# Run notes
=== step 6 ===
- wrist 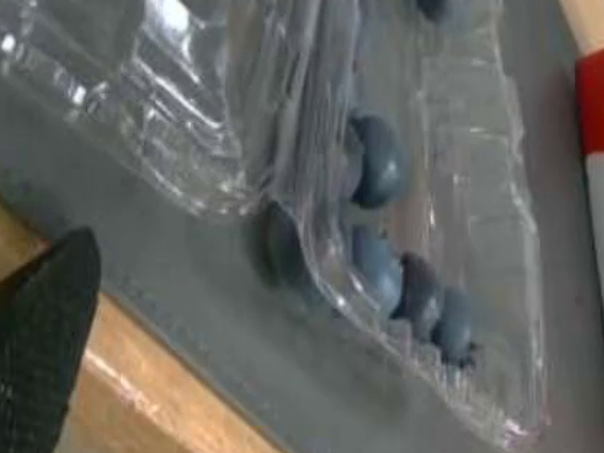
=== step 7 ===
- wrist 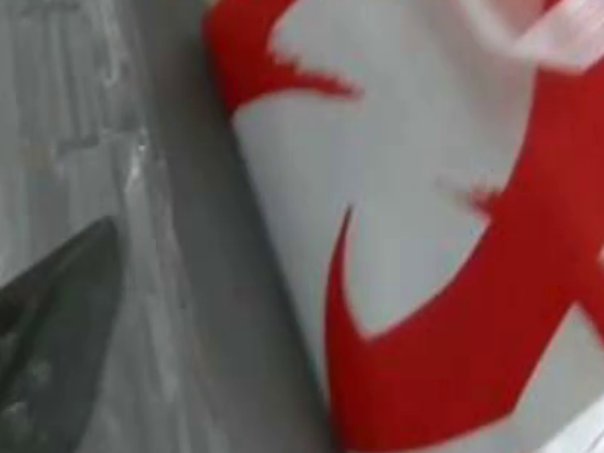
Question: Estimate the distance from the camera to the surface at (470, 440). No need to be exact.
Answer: 330 millimetres

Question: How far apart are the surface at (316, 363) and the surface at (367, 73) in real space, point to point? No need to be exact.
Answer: 120 millimetres

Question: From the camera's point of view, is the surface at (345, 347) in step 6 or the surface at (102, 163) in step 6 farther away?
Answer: The surface at (345, 347) in step 6

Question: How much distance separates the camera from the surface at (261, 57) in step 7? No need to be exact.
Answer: 435 millimetres

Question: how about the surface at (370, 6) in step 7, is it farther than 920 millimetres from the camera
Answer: No

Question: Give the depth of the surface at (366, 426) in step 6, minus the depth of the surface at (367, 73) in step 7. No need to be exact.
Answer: -189 millimetres

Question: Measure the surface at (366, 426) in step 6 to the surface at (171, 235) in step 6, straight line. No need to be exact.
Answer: 75 millimetres

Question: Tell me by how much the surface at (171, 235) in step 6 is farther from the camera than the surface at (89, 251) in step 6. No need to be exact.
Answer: 33 millimetres

